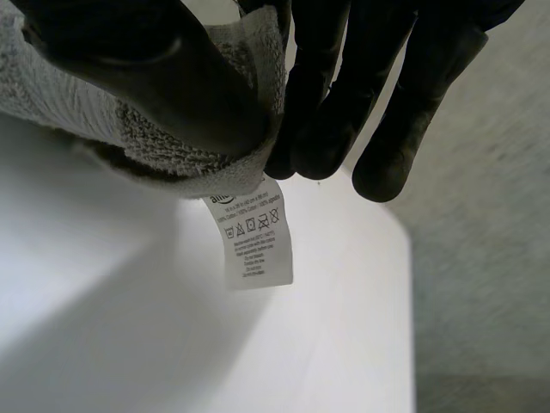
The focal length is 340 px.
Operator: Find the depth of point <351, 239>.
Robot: Approx. 48.1 centimeters
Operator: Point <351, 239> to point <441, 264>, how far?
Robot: Approx. 31.9 centimeters
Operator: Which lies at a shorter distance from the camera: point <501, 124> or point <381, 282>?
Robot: Point <381, 282>
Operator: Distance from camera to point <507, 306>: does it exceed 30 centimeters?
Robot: Yes
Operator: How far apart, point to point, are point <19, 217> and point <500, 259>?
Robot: Approx. 74.3 centimeters
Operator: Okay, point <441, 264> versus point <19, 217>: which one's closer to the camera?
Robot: Point <19, 217>
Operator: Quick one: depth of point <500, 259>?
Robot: Approx. 64.3 centimeters
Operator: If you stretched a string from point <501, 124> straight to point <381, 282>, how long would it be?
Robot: Approx. 34.9 centimeters
